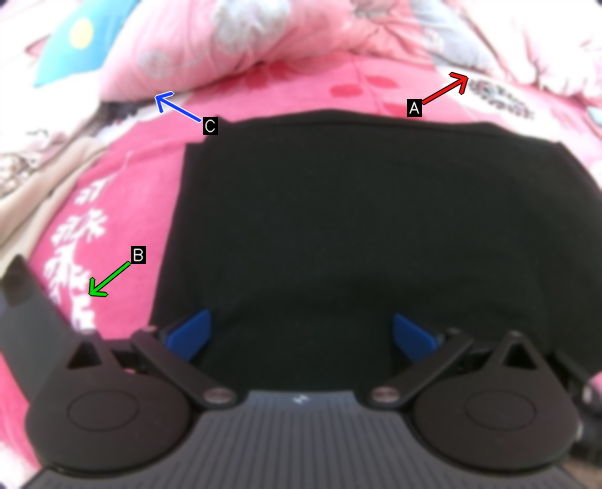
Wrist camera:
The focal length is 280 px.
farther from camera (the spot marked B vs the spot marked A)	spot marked A
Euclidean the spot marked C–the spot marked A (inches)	19.5
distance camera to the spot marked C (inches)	12.5
